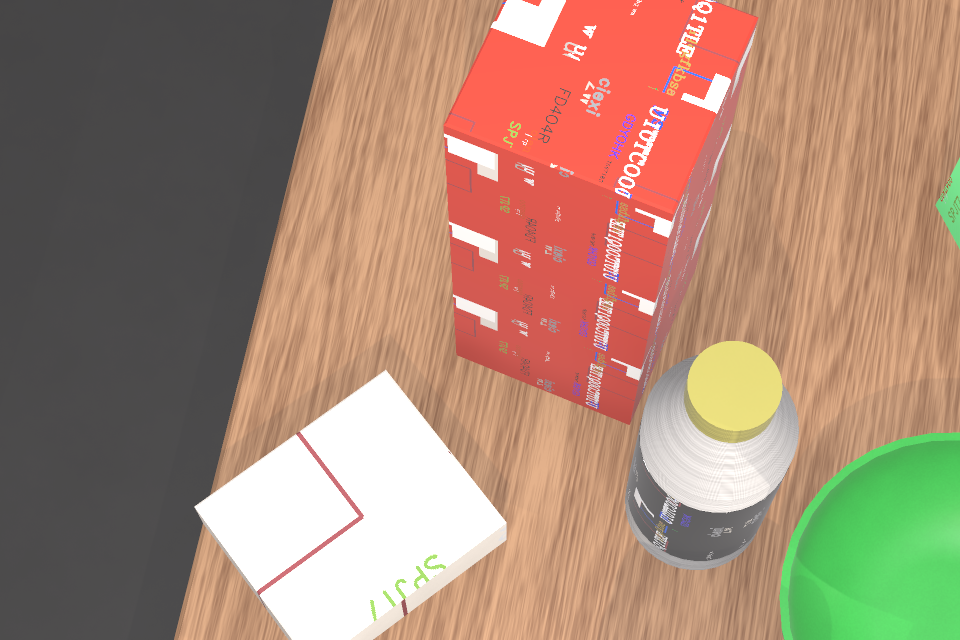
How do the spot at pixel (357,350) and the box seen at (587,186) compare, which is closer to the camera?
Answer:
the box seen at (587,186)
The spot at pixel (498,56) or the spot at pixel (658,353), farther from camera?
Answer:
the spot at pixel (658,353)
whether the bottle seen at (710,456) is farther from the viewer than the spot at pixel (78,229)
True or false?
Answer:
false
Has the spot at pixel (307,571) got more than 560mm of space between it and the camera? True or false?
Answer:
true
Which lies at the greater depth: the spot at pixel (100,150) or the spot at pixel (547,203)?
Answer:
the spot at pixel (100,150)
Kindly provide the distance between the box seen at (587,186) and the bottle seen at (710,456).
Answer:
~111mm
